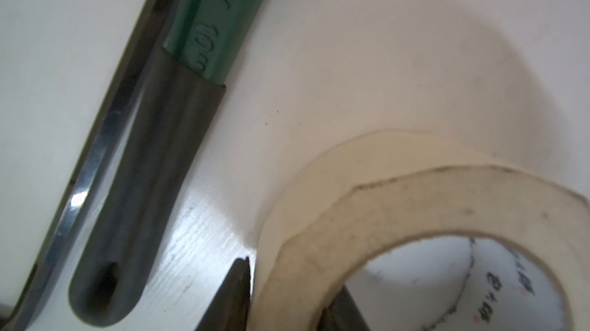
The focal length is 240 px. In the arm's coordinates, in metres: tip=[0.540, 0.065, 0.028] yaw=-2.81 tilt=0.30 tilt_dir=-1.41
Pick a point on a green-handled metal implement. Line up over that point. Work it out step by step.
Green-handled metal implement: pixel (215, 14)
Going straight down, the gripper lands at: (283, 270)
Gap right in the picture ≈ -0.022 m
Gap up in the picture ≈ 0.088 m
Picture right, in the arm's axes = (cos(yaw), sin(yaw)) = (cos(-2.81), sin(-2.81)) = (-0.946, -0.326)
Picture up, in the arm's axes = (-sin(yaw), cos(yaw)) = (0.326, -0.946)
Move = gap right · picture right + gap up · picture up = -0.022 · (-0.946, -0.326) + 0.088 · (0.326, -0.946) = (0.049, -0.076) m
Goal = tip + move = (0.540, 0.065) + (0.049, -0.076) = (0.589, -0.011) m
Distance to move = √(0.049² + (-0.076)²) = 0.090 m
Lined up before moving (within 0.02 m)? 0.090 ≥ 0.02, so no
